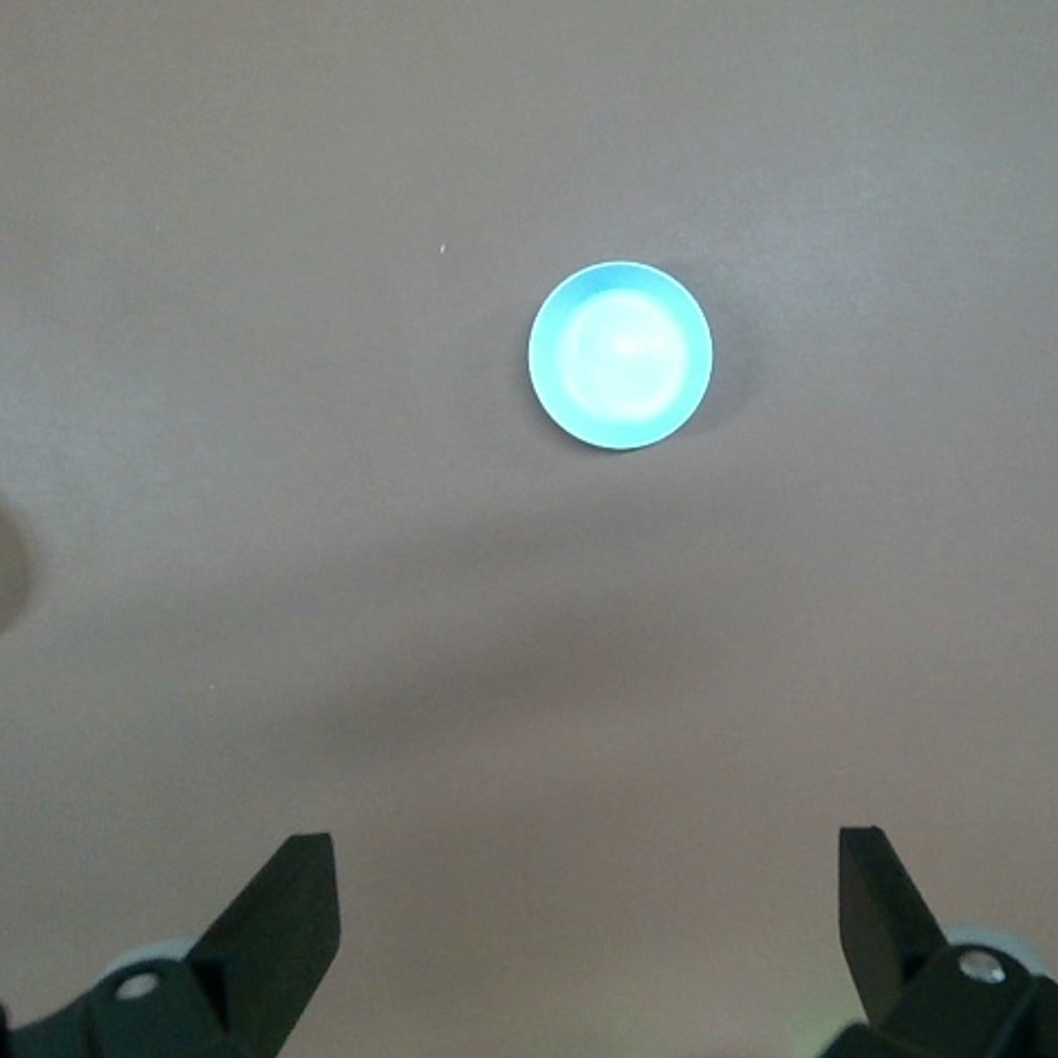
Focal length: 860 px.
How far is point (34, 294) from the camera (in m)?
0.604
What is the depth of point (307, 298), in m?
0.601
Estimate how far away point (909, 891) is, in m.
0.124
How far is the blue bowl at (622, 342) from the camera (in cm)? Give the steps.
Physical size ~ 12.4 cm
Edge pixels: (620, 263), (620, 448)
Size in pixels = 448 - 263 = 185 px
Distance from the camera = focal length * physical size / size in pixels = 860 * 12.4 / 185 = 57.6 cm
